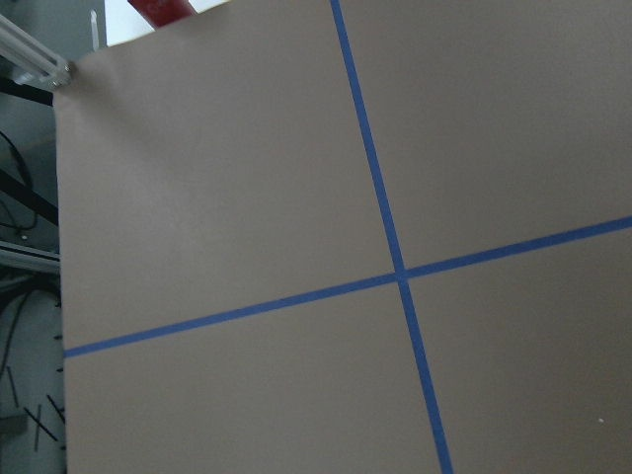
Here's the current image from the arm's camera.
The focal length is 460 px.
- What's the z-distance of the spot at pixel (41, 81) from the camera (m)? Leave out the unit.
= 0.622
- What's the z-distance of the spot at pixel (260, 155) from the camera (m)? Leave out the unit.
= 0.521
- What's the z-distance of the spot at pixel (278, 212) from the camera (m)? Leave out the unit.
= 0.499
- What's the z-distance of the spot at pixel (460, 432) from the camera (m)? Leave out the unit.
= 0.407
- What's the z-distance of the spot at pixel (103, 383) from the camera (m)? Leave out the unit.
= 0.514
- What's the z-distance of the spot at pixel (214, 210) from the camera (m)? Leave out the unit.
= 0.521
